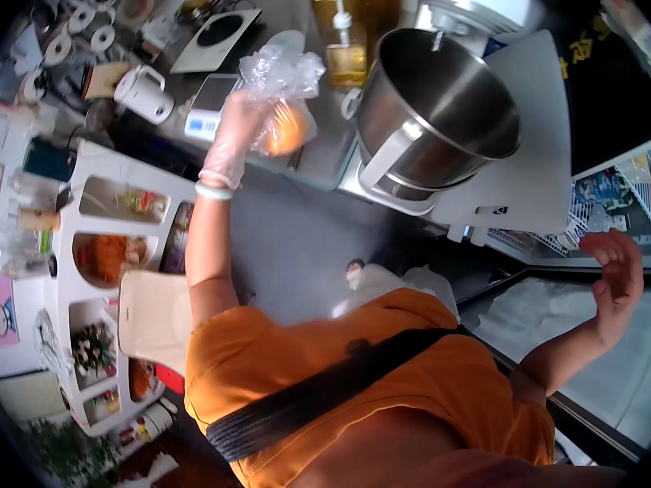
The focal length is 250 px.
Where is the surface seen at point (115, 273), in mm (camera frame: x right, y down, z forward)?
(-1093, 169, 953)

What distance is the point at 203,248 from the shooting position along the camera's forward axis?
329 mm

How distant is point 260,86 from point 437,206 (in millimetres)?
483

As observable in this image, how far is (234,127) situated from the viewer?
0.914 feet

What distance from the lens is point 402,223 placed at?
136.8 cm

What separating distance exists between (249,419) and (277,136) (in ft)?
1.13

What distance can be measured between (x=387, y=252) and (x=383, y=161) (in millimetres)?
1242

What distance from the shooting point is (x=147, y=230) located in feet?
3.88

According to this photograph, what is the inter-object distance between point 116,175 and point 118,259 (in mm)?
508

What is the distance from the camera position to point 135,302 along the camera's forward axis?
3.219ft

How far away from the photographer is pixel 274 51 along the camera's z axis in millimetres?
221

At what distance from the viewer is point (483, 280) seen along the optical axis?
1311 mm

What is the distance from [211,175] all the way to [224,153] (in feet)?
0.11

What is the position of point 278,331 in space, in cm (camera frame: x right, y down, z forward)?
(-4.6, 8.6, 23.4)

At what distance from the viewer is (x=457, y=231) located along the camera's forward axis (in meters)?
0.56

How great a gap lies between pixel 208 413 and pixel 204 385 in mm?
24

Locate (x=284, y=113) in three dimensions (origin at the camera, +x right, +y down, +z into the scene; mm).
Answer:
(-61, -188, 321)

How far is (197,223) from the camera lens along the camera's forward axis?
1.056ft
